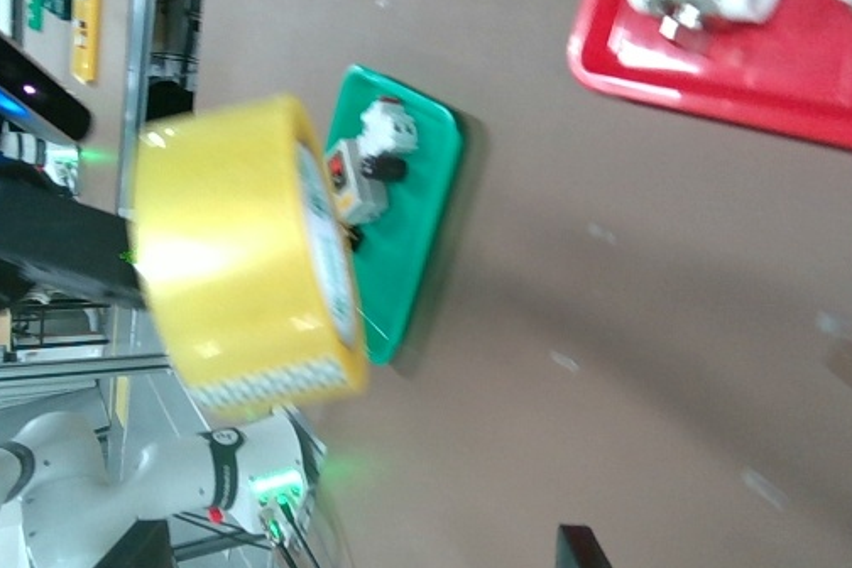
1. Please give the horizontal and the vertical move that line up the jaws with the tape seen at (x=237, y=251).
left by 3.9 centimetres, then up by 7.1 centimetres
2. Left or right of the gripper: the red tray seen at (x=824, y=76)?
right
3. What's the z-distance of the red tray seen at (x=824, y=76) from the camera?
about 43.2 centimetres
4. Determine, in the wrist camera frame, whether the TCP must shift up or down to point straight at the red tray seen at (x=824, y=76).
up
